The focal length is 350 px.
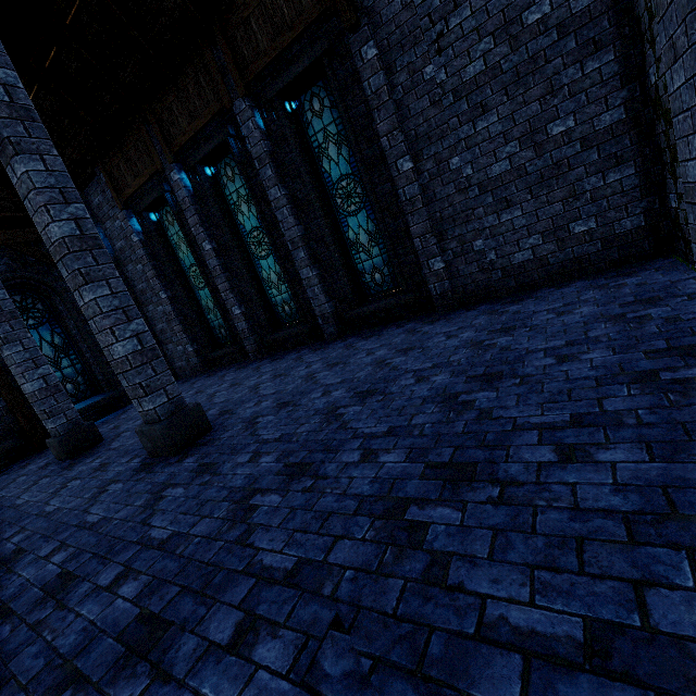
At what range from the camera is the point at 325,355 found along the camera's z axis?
7551mm

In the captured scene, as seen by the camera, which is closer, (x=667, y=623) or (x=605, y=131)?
(x=667, y=623)

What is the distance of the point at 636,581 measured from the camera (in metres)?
1.38

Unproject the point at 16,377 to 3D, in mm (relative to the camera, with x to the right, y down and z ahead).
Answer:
(-6605, 597, 6941)

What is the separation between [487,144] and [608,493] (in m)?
5.91

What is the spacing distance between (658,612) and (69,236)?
6.09 m

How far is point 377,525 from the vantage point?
2.19m

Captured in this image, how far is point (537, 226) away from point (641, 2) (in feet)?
8.96

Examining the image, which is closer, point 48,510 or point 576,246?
point 48,510

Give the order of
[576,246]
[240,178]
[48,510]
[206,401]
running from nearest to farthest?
[48,510] < [576,246] < [206,401] < [240,178]

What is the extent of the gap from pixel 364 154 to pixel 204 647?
302 inches

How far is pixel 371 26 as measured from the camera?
19.8 ft

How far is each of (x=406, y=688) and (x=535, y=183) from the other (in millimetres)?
6621

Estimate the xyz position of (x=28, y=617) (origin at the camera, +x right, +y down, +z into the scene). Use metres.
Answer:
(-2.41, 2.03, 2.63)

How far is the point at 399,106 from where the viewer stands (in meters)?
6.27

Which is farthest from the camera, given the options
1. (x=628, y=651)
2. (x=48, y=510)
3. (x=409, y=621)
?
(x=48, y=510)

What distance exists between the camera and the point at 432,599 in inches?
63.6

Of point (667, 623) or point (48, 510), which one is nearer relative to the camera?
point (667, 623)

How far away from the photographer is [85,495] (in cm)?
474

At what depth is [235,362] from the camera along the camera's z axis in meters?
11.5

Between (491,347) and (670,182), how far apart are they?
328 cm

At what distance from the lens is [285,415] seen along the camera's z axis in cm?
478

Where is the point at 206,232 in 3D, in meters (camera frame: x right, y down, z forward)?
(-3.96, -3.23, 9.70)
